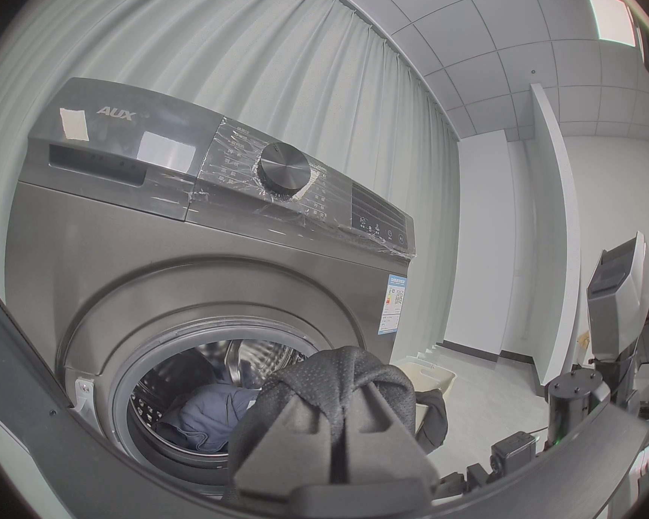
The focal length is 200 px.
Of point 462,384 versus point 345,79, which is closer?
point 345,79

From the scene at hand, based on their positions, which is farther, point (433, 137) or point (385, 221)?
point (433, 137)

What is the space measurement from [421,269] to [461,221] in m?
1.25

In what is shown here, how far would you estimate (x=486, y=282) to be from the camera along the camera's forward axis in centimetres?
181.9

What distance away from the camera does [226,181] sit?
0.17 metres

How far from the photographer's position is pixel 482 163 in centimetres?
197.1

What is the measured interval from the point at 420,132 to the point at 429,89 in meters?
0.87

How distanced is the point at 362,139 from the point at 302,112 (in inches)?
16.10

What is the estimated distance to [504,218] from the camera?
1.73 m

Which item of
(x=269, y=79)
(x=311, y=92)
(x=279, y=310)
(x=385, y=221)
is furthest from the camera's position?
(x=311, y=92)

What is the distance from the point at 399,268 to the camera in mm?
354

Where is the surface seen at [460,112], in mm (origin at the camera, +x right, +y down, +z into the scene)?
(1775, -1937, 1813)

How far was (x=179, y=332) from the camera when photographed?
0.16m

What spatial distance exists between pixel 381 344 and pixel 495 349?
235.7 centimetres

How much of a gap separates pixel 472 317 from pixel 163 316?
8.594 feet

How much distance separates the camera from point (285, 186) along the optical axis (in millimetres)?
191

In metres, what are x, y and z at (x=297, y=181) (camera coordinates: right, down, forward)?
(-0.030, -0.084, 0.201)

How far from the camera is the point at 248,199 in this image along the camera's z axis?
185mm

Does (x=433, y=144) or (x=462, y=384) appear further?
(x=433, y=144)

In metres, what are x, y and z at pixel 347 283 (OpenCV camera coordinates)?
(0.033, 0.035, 0.279)

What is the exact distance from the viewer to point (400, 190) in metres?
1.27

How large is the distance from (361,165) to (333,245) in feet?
3.16

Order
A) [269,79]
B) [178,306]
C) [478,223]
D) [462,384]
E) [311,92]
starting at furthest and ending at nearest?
[478,223]
[462,384]
[311,92]
[269,79]
[178,306]
